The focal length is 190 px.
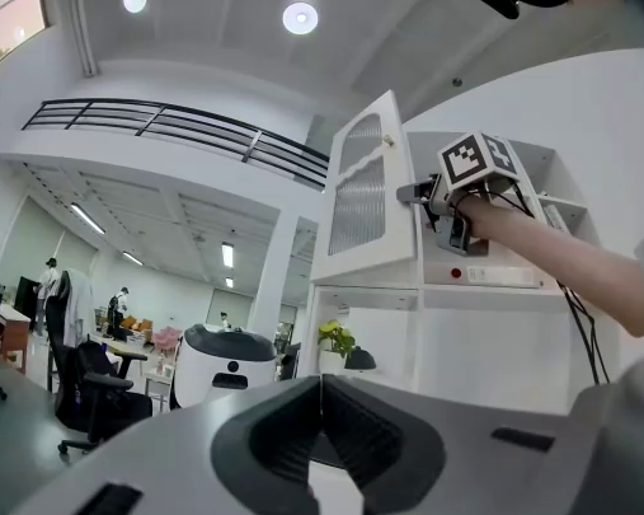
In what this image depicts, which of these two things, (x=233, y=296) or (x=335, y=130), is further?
(x=233, y=296)

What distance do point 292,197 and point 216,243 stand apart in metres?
2.028

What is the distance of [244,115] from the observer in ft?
8.495

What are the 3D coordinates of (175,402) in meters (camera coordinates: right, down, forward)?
(-0.678, 0.641, 0.596)

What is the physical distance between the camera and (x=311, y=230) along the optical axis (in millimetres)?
2409

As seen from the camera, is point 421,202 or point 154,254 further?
point 154,254

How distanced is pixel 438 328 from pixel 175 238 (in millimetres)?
4241

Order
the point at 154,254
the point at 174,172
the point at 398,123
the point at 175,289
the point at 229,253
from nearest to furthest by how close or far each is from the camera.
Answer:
the point at 398,123 → the point at 174,172 → the point at 229,253 → the point at 154,254 → the point at 175,289

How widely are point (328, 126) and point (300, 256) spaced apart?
266.4 centimetres

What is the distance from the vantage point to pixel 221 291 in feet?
16.681

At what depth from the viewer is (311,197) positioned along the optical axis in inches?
88.63

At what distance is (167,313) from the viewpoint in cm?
434.3

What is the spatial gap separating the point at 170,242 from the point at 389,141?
4.384 metres

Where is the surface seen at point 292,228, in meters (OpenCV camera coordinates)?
(-0.312, -0.317, 2.056)

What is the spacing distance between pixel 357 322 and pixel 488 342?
1243 mm

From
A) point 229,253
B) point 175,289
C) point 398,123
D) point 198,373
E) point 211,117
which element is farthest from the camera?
point 175,289

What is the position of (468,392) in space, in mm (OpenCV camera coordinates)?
(753, 657, 687)

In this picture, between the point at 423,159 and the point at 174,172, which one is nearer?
the point at 423,159

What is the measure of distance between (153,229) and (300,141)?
312.7 cm

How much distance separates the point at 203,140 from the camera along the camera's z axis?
6.789ft

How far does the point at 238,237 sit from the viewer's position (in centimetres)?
308.8

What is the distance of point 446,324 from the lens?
994 millimetres

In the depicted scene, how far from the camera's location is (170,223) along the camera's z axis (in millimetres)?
2748
